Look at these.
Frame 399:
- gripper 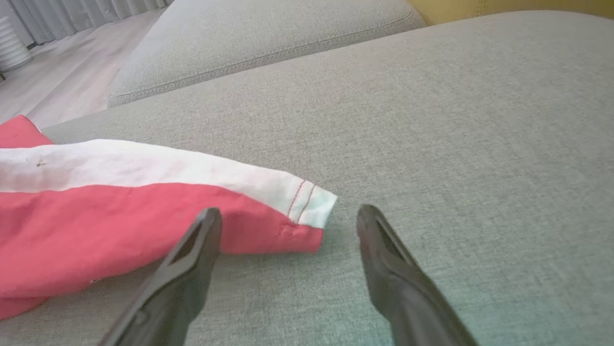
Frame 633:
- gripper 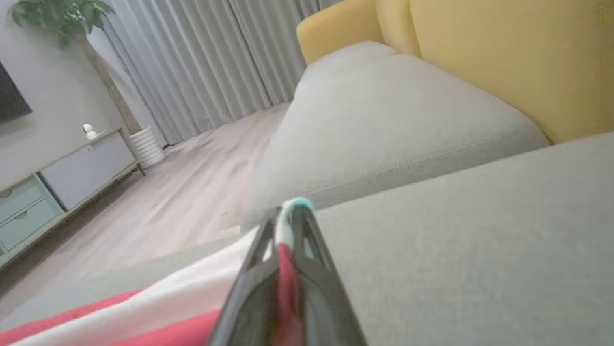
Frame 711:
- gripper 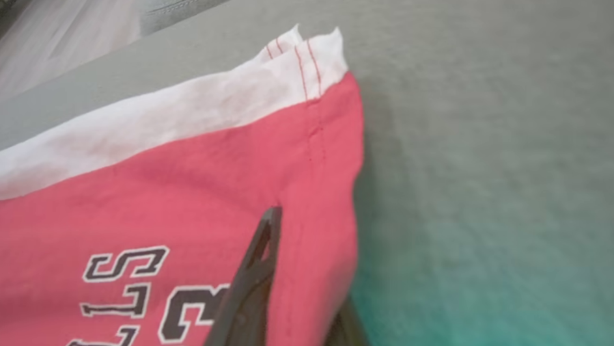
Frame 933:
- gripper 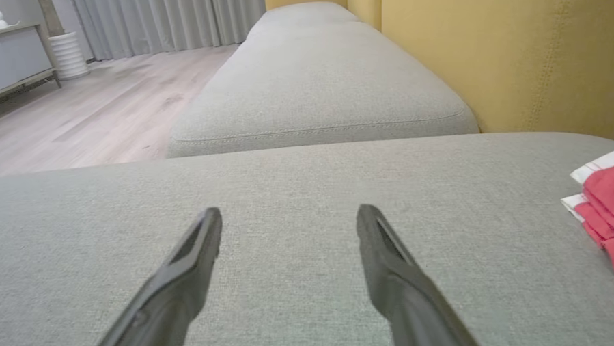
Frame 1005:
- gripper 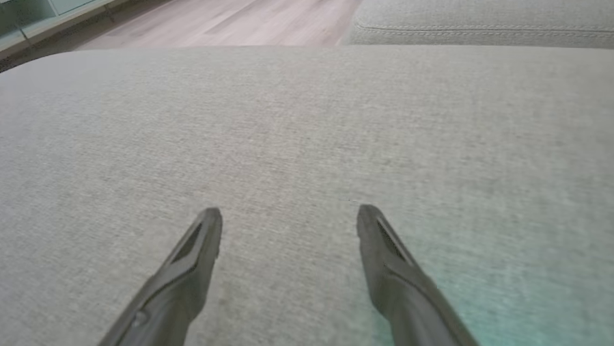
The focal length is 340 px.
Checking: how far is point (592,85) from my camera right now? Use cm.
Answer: Depth: 17.5 centimetres.
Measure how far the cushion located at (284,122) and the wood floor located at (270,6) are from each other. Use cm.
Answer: That's roughly 187.7 centimetres.
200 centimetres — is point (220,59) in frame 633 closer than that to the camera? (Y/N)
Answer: N
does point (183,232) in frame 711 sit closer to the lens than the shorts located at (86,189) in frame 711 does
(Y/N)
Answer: Y
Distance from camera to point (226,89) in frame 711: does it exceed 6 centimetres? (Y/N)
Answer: Y
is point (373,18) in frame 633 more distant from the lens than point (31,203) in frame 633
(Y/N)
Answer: Y
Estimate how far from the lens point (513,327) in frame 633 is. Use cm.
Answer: Point (513,327) in frame 633 sits about 21.0 centimetres away.
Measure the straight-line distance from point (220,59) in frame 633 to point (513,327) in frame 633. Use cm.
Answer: It's about 385.8 centimetres.
